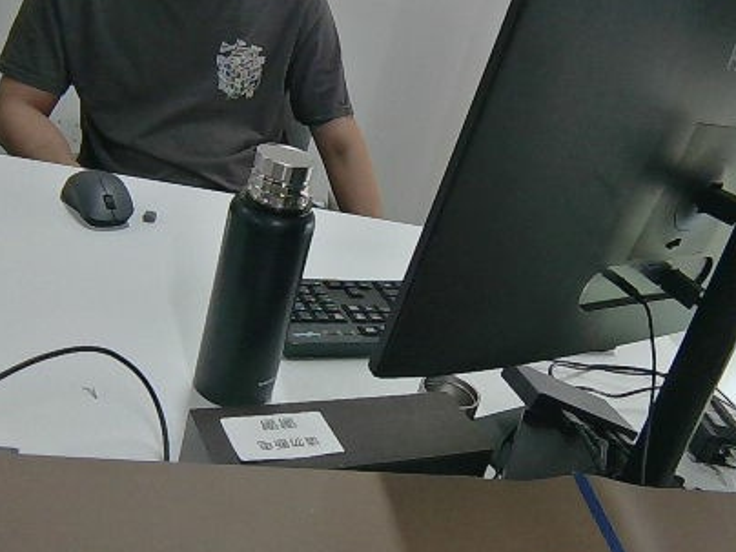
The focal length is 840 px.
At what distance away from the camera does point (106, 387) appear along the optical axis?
2.394 feet

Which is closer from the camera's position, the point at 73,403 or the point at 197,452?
the point at 197,452

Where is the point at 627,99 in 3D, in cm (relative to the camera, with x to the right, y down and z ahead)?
(17.3, -11.8, 55.4)

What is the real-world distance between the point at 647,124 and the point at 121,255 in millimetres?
589

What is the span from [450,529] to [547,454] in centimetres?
23.5

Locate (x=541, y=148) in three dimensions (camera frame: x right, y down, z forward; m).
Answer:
(0.112, -0.082, 0.536)

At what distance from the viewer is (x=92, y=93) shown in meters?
1.42

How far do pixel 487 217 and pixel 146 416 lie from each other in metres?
0.34

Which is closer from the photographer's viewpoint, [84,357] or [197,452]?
[197,452]

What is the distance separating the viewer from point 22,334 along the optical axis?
0.77 meters

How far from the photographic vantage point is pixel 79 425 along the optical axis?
0.68m

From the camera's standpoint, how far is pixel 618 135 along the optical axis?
1.865ft

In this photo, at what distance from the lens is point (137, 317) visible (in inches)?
32.95

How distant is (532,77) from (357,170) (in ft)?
3.32

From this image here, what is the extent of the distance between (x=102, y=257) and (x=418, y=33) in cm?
164.6

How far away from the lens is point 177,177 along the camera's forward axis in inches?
56.01

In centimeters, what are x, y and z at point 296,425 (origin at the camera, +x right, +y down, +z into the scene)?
(-5.3, 11.2, 63.1)

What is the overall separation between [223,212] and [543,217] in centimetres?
61.8

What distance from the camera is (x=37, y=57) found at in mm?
1377

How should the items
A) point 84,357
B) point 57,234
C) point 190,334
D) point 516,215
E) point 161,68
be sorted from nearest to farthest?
point 516,215 → point 84,357 → point 190,334 → point 57,234 → point 161,68

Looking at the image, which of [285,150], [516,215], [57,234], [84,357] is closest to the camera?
[516,215]

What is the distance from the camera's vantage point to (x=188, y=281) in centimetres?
92.4
